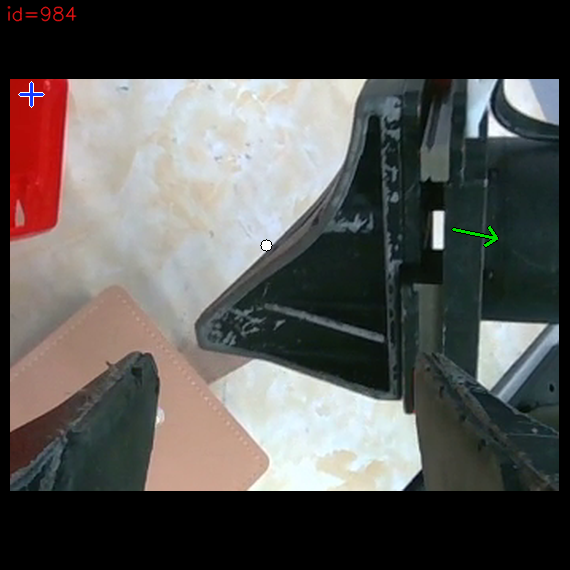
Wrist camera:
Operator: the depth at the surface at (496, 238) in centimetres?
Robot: Close to 18.8 cm.
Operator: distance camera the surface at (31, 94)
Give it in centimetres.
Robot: Looks like 23.8 cm.
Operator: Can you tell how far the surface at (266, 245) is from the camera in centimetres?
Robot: That's 38.1 cm.
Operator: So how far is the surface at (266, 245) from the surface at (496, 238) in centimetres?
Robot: About 20.5 cm apart.
